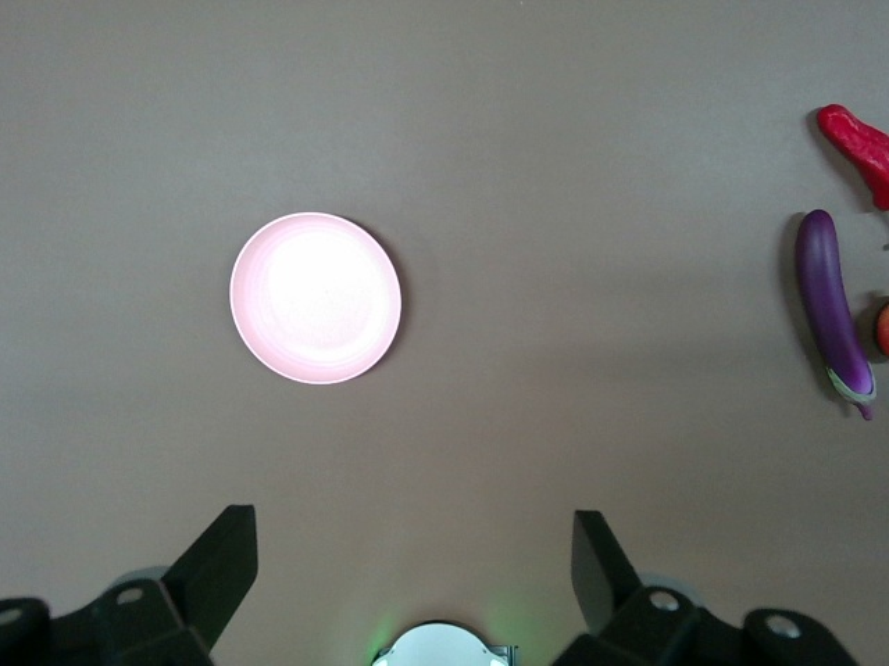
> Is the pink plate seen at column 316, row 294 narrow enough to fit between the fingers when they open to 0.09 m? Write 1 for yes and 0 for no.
0
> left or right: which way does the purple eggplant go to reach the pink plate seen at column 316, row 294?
left
